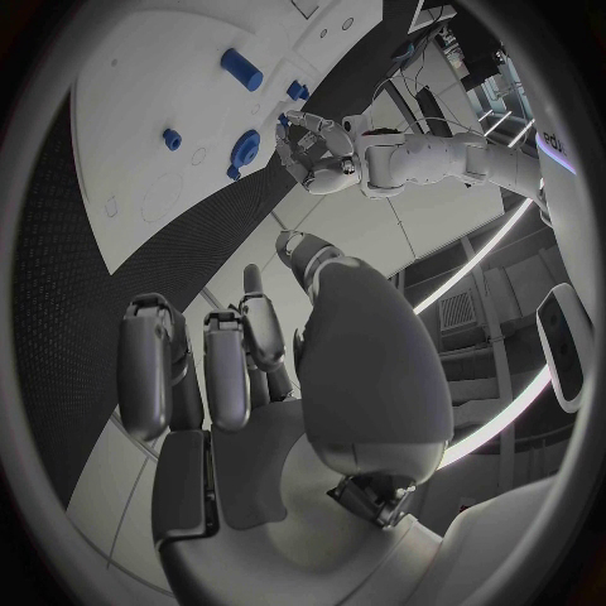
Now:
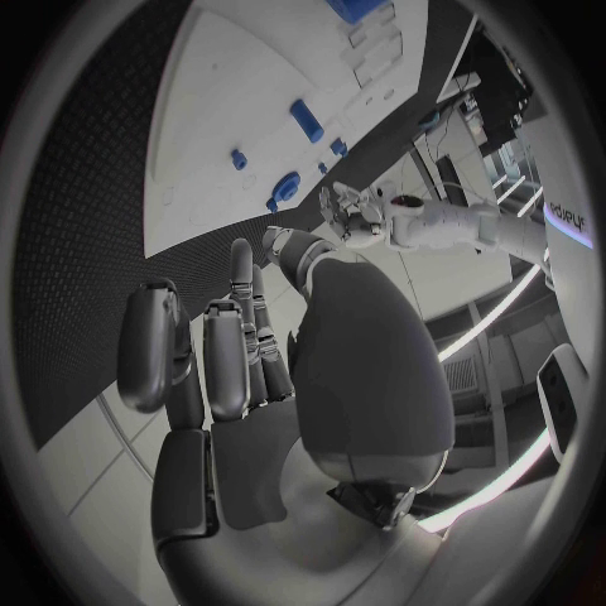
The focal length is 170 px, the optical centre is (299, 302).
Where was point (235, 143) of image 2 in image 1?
[164, 122]
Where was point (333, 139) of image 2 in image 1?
[289, 83]
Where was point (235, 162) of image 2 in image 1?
[168, 142]
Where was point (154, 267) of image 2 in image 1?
[123, 278]
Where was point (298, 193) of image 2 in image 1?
[261, 153]
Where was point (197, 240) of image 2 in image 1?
[161, 234]
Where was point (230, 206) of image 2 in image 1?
[185, 188]
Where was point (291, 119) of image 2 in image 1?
[223, 73]
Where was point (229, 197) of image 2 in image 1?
[180, 180]
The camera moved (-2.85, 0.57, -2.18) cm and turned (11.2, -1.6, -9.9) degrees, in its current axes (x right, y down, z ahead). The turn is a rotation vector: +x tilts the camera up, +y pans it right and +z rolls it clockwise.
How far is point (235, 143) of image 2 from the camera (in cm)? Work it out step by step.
Match in image 1: (164, 122)
Lens distortion: too large to triangulate
Depth by eye ≈ 13.9 cm
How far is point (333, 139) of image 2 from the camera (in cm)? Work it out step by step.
Match in image 1: (289, 83)
Lens distortion: too large to triangulate
Depth by eye ≈ 24.6 cm
